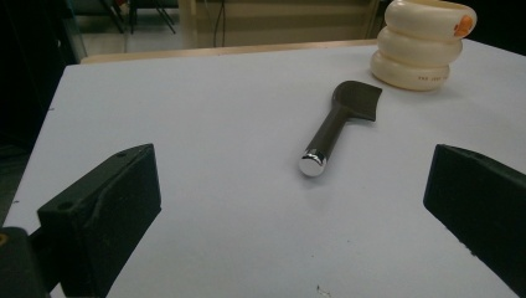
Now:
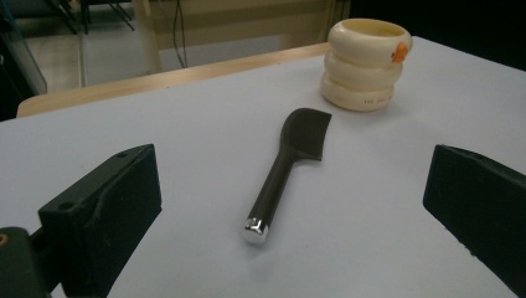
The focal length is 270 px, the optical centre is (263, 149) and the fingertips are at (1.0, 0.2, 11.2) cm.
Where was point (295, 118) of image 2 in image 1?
[347, 85]
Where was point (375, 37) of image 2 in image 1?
[438, 9]
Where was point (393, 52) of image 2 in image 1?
[457, 24]
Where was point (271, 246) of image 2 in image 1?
[326, 182]
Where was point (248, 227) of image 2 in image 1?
[307, 156]
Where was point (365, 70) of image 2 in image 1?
[423, 44]
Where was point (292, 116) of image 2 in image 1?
[342, 84]
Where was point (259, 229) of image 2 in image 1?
[319, 159]
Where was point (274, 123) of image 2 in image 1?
[323, 90]
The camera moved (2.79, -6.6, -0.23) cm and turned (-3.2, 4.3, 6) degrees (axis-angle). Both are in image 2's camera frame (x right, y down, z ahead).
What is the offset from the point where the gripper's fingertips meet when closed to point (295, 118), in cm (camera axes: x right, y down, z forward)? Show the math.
Match in image 1: (347, 85)
Lens distortion: small
Without the rotation = (347, 85) rotated by (3.2, -4.3, -6) degrees = (319, 63)
Shift in y = 63 − 118 = -55 px
Pixels from centre = 63 − 149 = -86 px
Depth = (focal length × move down − pixels from centre × move ahead) ÷ shift = (270 × (-6.6) − (-86) × (-0.23)) ÷ (-55) = (-1782 − 19.78) ÷ (-55) = -1801.78 ÷ (-55) = 32.8 cm
Right of the camera = (x − centre x) × depth ÷ focal length = (295 − 263) × 32.8 ÷ 270 = 3.9 cm
Down from the camera = (y − centre y) × depth ÷ focal length = (118 − 149) × 32.8 ÷ 270 = -3.8 cm
From the fingertips = (right, down, depth) − fingertips = (3.9, -3.8, 32.8) − (1.0, 0.2, 11.2) = (2.9, -4.0, 21.6) cm
Would the fingertips close on that exact spot? no
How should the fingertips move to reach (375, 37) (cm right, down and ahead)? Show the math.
Match in image 1: (438, 9)
Lens distortion: small
Without the rotation = (438, 9) rotated by (3.2, -4.3, -6) degrees = (400, -21)
Shift in y = -21 − 37 = -58 px
Pixels from centre = -21 − 149 = -170 px
Depth = (focal length × move down − pixels from centre × move ahead) ÷ shift = (270 × (-6.6) − (-170) × (-0.23)) ÷ (-58) = (-1782 − 39.1) ÷ (-58) = -1821.1 ÷ (-58) = 31.4 cm
Right of the camera = (x − centre x) × depth ÷ focal length = (375 − 263) × 31.4 ÷ 270 = 13.0 cm
Down from the camera = (y − centre y) × depth ÷ focal length = (37 − 149) × 31.4 ÷ 270 = -13.0 cm
From the fingertips = (right, down, depth) − fingertips = (13.0, -13.0, 31.4) − (1.0, 0.2, 11.2) = (12.0, -13.2, 20.2) cm
Would the fingertips close on that exact spot? no
